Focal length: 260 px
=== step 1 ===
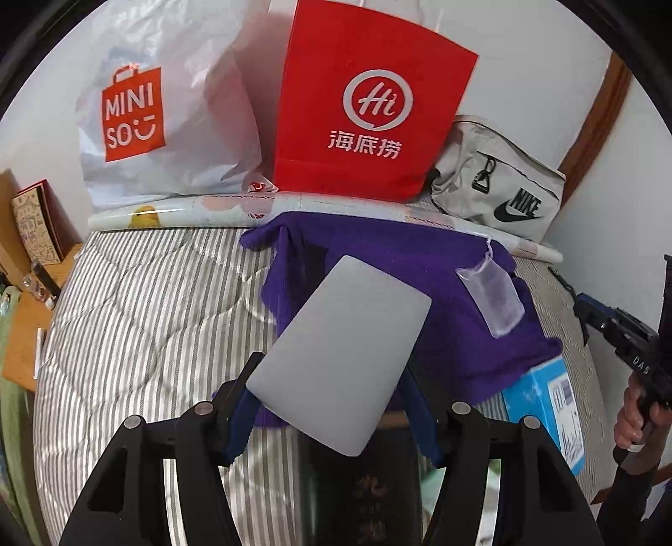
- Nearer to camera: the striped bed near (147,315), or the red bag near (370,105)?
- The striped bed.
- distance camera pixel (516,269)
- 38.4 centimeters.
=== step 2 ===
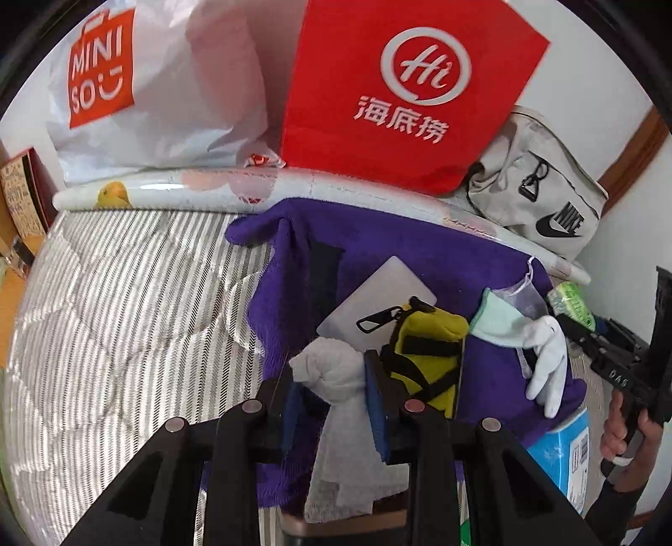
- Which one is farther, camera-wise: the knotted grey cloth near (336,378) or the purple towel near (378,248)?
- The purple towel.
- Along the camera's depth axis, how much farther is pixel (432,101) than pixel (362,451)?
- 8.3 centimeters.
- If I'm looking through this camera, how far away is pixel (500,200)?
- 27.7 centimeters.
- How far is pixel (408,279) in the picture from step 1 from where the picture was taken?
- 29.4 centimeters.
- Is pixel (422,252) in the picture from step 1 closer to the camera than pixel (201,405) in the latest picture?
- No.
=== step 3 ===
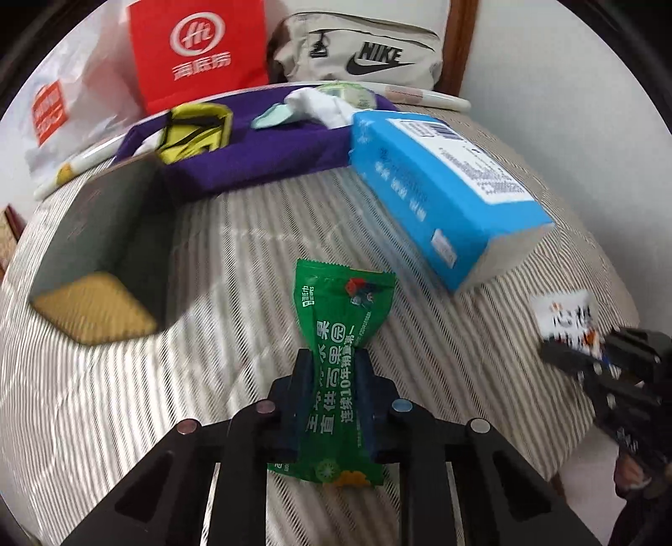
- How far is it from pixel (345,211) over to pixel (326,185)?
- 3.7 centimeters.
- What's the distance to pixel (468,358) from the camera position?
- 13.4 centimeters.
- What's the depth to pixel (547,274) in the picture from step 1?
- 41.8 centimeters.
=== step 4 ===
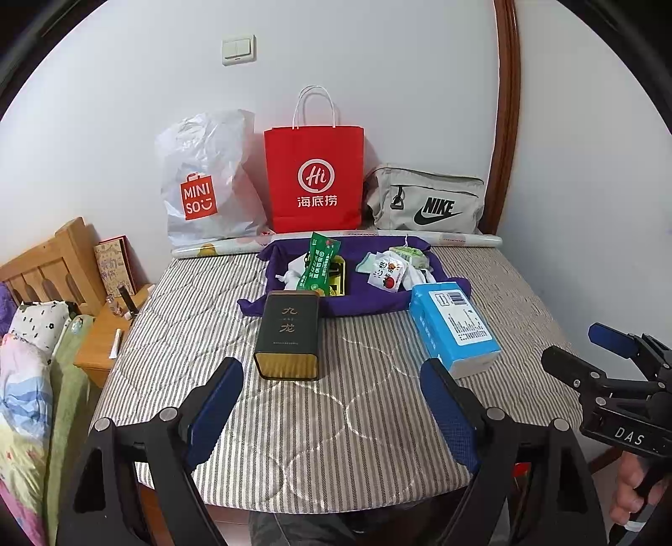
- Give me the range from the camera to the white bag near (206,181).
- 47.6 centimeters.
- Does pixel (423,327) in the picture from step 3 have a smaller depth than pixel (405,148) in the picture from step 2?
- Yes.
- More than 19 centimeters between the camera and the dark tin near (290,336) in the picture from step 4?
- Yes.
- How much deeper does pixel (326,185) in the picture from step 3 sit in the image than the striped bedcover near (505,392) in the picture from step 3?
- 8.5 centimeters.
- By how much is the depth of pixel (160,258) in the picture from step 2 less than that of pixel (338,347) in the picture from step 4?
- 20.4 centimeters.
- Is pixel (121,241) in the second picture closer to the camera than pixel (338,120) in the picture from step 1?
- Yes.
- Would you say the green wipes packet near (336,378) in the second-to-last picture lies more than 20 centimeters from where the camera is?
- No.
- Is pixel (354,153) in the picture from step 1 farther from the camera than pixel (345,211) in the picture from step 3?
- Yes.
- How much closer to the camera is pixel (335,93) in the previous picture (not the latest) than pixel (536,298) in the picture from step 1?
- 13.2 centimeters.
